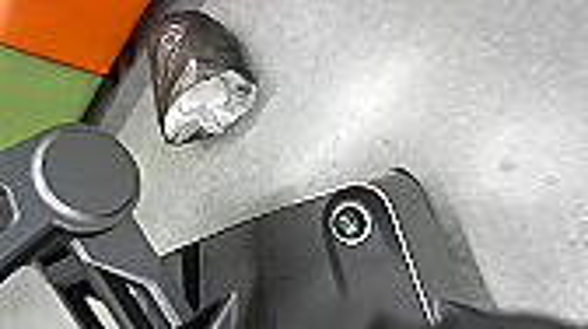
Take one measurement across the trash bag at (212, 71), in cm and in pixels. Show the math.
Real size ≈ 24.3 cm
Edge pixels: (156, 80), (246, 67)
Size in the image = √((246 - 156)² + (80 - 67)²) = 91 px
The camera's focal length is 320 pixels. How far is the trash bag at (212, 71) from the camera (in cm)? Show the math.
Distance = focal length · real size / size in the image = 320 · 24.3 / 91 = 85.5 cm
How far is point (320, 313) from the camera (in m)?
0.417
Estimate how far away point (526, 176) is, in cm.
54.2
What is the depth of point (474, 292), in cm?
56.5
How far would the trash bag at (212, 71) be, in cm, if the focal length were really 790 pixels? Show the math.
Distance = focal length · real size / size in the image = 790 · 24.3 / 91 = 211.0 cm
